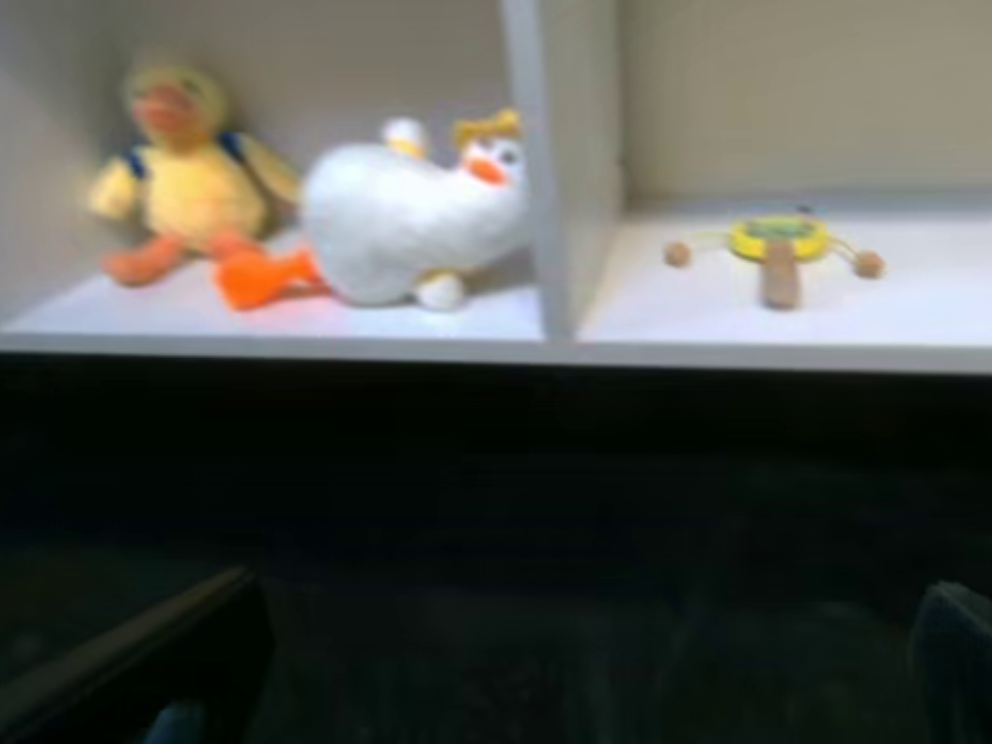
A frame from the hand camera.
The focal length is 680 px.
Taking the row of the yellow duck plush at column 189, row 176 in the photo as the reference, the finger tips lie below it.
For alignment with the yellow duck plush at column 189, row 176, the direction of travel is left.
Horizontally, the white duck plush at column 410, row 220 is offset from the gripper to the left.
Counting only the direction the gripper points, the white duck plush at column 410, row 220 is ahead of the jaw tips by 23.0 centimeters.
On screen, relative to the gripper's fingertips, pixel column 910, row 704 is lower.
